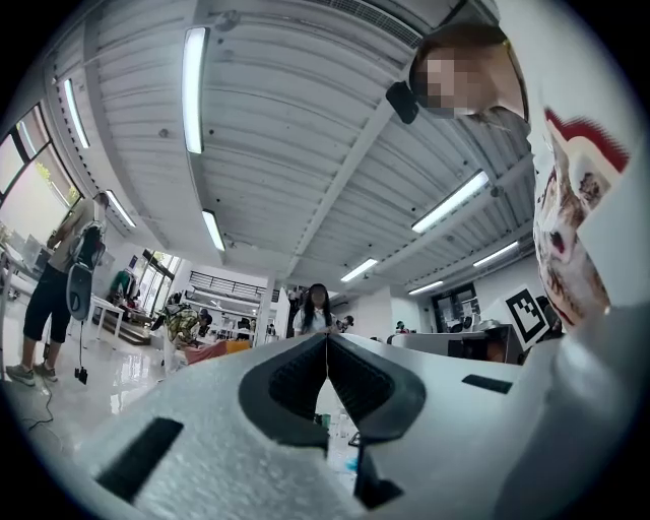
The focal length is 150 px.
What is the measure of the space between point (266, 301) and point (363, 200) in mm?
3582

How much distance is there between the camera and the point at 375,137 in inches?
48.59

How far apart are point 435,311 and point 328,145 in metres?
6.747

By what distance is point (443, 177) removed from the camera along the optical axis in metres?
1.672

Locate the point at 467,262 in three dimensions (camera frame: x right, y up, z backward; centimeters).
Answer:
(395.5, -9.0, -334.8)

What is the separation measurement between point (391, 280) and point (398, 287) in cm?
53.7

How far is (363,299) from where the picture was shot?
227.93 inches

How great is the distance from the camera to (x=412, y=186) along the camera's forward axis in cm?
189.2

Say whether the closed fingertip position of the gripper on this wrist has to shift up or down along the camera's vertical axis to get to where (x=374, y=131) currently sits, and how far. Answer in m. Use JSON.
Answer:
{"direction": "up", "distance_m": 1.299}

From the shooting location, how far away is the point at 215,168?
1.696 metres

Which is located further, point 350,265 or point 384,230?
point 350,265

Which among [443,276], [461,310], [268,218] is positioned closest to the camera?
[268,218]

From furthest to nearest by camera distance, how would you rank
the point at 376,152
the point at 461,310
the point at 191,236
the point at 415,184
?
the point at 461,310
the point at 191,236
the point at 415,184
the point at 376,152

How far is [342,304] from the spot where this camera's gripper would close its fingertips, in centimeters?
697.7

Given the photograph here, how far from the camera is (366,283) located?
202.85 inches

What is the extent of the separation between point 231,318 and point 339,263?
10.213 feet

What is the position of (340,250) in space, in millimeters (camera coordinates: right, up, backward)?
(354, 205, -3469)

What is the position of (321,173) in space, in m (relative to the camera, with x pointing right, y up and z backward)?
(-0.050, 1.136, -1.859)

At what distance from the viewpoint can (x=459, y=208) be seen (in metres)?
2.124

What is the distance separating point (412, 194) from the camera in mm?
2013

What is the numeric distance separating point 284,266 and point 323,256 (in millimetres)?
1323

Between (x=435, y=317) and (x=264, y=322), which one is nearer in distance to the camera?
(x=264, y=322)

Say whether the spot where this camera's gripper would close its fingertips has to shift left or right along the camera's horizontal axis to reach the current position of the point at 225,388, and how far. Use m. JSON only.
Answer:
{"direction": "left", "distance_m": 0.059}

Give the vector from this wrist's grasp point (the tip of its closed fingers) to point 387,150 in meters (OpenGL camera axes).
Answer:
(0.724, 1.333, -1.398)

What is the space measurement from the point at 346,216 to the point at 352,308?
4.612 meters

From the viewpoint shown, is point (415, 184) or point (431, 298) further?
point (431, 298)

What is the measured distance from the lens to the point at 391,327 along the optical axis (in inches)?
172.91
